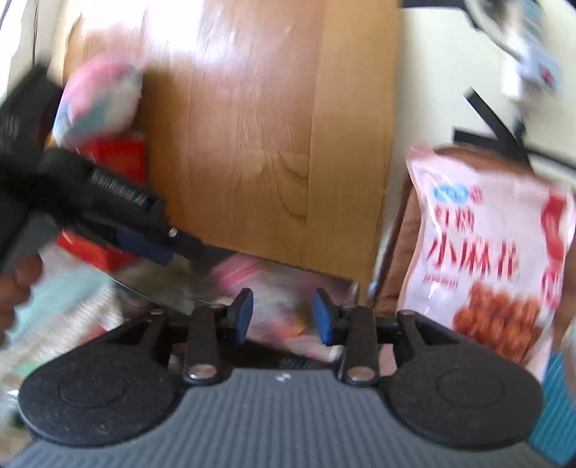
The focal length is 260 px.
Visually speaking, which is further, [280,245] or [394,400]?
[280,245]

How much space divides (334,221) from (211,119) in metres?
0.215

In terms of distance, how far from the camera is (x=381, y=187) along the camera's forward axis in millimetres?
282

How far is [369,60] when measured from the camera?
245mm

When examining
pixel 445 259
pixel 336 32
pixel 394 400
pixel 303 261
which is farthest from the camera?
pixel 303 261

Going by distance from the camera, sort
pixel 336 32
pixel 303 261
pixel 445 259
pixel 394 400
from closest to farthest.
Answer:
pixel 394 400
pixel 445 259
pixel 336 32
pixel 303 261

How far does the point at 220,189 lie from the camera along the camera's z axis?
0.364 m

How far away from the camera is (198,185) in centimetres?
37.7

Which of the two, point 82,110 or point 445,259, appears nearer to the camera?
point 445,259

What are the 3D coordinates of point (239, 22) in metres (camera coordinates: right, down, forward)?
(-0.056, -0.282, 0.283)

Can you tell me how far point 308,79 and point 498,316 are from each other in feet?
1.036

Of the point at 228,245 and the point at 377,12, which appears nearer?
the point at 377,12

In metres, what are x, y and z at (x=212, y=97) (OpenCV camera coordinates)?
(-0.094, -0.180, 0.328)

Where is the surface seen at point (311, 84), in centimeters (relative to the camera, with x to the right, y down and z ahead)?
(3.5, -16.6, 27.5)

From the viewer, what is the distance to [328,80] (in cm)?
26.7

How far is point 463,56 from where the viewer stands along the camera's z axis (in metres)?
0.216

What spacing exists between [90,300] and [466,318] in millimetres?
432

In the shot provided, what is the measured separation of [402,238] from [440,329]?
24.3cm

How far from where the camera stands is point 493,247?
0.187 metres

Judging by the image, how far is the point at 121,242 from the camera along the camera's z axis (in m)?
0.167

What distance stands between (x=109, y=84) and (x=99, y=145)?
0.295 feet

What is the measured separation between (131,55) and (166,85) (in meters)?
0.136

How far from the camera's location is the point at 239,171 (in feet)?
1.129
